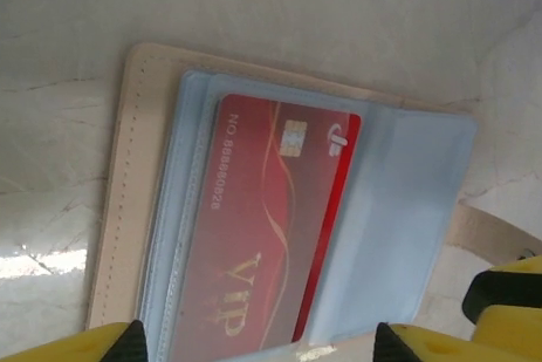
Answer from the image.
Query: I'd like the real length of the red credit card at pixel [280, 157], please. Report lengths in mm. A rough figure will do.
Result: Around 85 mm.
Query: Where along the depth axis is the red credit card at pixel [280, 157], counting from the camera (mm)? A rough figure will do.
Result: Around 139 mm.
